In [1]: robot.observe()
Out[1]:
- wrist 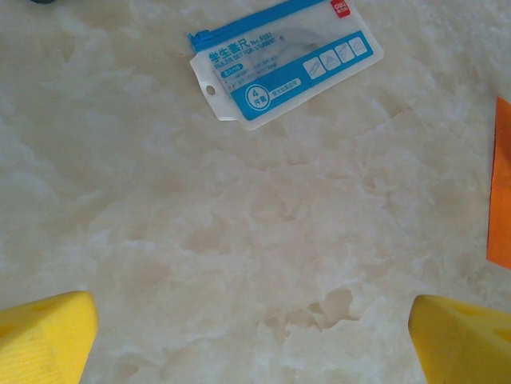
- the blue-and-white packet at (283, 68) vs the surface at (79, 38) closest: the surface at (79, 38)
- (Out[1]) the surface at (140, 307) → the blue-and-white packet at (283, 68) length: 0.209 m
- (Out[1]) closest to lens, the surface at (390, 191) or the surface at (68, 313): the surface at (68, 313)
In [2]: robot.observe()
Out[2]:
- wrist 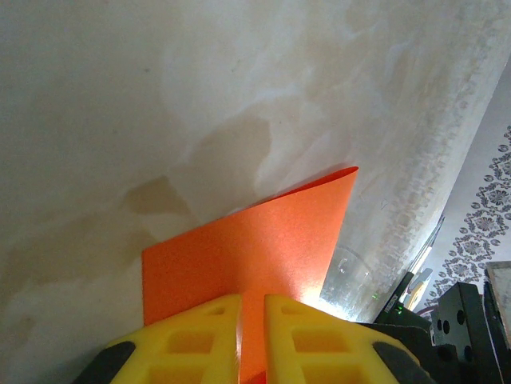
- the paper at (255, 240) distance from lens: 0.092 m
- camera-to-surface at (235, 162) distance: 0.073 m
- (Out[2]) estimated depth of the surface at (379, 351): 0.060 m
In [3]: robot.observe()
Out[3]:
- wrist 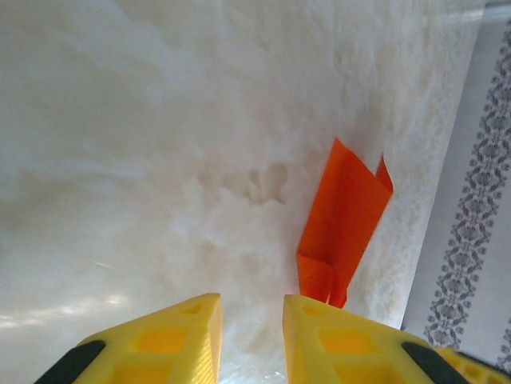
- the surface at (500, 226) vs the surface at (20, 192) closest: the surface at (20, 192)
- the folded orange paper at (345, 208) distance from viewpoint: 0.261 m
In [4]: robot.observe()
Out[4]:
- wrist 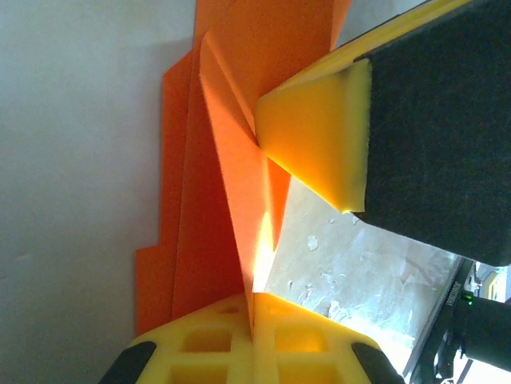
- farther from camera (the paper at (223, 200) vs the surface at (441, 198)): the paper at (223, 200)
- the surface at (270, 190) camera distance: 0.100 m
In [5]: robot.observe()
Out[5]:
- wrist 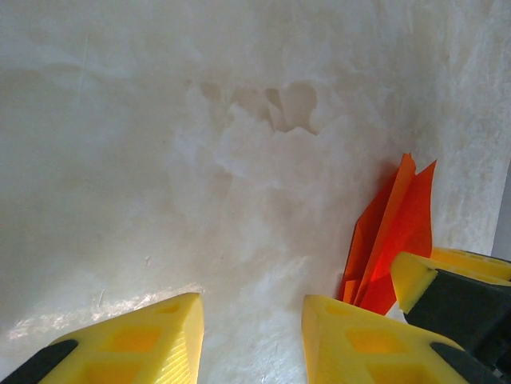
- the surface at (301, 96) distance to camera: 0.167 m
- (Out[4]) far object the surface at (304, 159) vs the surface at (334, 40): the surface at (334, 40)
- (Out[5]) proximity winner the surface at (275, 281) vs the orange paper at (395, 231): the surface at (275, 281)
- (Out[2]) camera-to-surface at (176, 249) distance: 0.068 m
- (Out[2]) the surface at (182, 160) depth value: 0.060 m
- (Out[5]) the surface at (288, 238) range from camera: 0.178 m
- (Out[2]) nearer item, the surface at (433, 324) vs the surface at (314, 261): the surface at (314, 261)
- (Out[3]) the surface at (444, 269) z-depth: 0.685 m
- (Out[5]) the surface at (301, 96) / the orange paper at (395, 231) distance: 0.146 m
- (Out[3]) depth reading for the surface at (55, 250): 0.106 m
